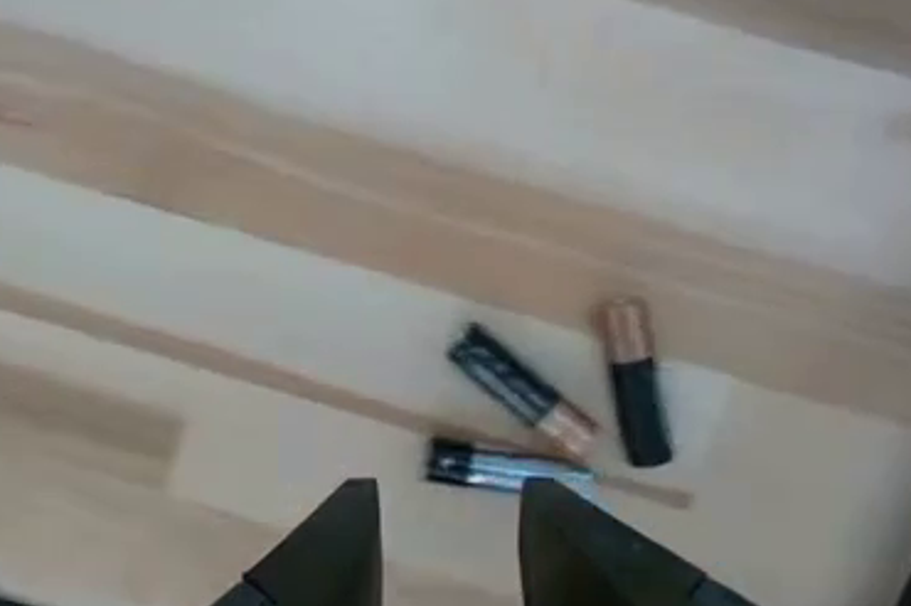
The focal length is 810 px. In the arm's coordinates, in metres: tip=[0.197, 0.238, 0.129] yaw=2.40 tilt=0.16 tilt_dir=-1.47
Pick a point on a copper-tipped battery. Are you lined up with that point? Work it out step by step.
Copper-tipped battery: pixel (621, 314)
Spot straight below the gripper: (457, 333)
Error right in the image: about 0.048 m
Error up in the image: about 0.006 m
Image right, in the arm's axes = (cos(yaw), sin(yaw)) = (cos(2.40), sin(2.40)) = (-0.737, 0.675)
Image up, in the arm's axes = (-sin(yaw), cos(yaw)) = (-0.675, -0.737)
Move = error right * image right + error up * image up = 0.048 * (-0.737, 0.675) + 0.006 * (-0.675, -0.737) = (-0.039, 0.028) m
New position = tip + move = (0.197, 0.238) + (-0.039, 0.028) = (0.158, 0.266) m
Length of the move = sqrt((-0.039)^2 + 0.028^2) = 0.048 m
Lined up (within 0.02 m)? 0.048 >= 0.02, so no
